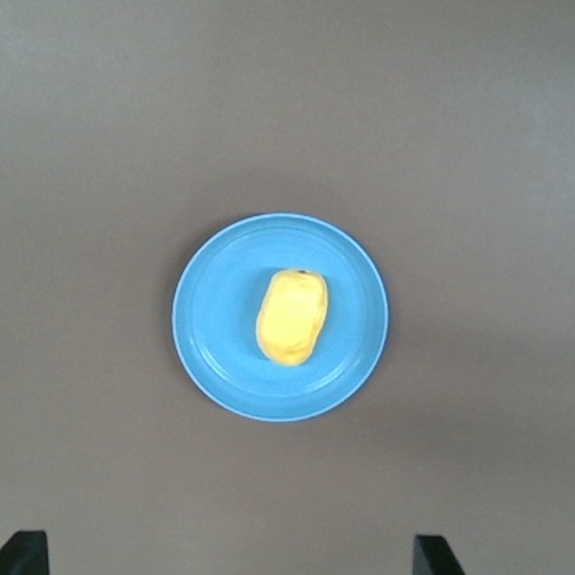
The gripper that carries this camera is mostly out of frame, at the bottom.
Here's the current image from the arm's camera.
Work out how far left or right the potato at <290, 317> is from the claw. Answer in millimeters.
Right by 26 millimeters.
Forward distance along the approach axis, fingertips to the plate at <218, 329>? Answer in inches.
16.7 inches.
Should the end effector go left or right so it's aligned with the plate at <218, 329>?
Left.
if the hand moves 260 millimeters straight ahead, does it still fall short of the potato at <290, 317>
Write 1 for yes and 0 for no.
1
